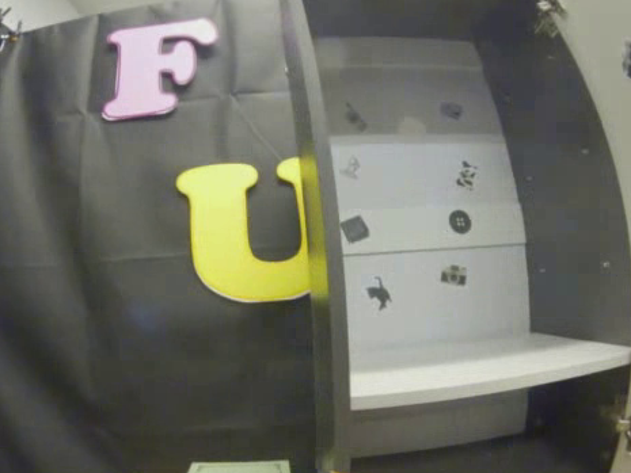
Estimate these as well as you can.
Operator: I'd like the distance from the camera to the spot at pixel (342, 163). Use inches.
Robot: ~29.5 in
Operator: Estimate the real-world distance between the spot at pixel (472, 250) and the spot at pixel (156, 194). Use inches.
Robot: ~25.4 in
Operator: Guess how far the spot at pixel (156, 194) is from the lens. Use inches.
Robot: ~34.5 in
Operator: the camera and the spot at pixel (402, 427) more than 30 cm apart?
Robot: yes
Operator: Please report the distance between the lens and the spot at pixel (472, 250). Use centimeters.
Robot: ~72.8 cm
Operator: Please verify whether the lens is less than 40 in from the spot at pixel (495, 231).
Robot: yes
